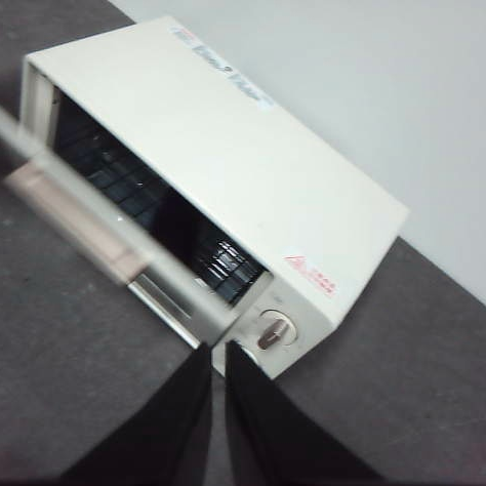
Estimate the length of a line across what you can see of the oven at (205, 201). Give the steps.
Physical span ≈ 35.5 cm
Edge pixels: (27, 55), (345, 316)
Span in pixels = √((345 − 27)² + (316 − 55)²) = 411 px
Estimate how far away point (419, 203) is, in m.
0.76
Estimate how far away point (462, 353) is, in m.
0.70
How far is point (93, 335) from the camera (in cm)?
50.0
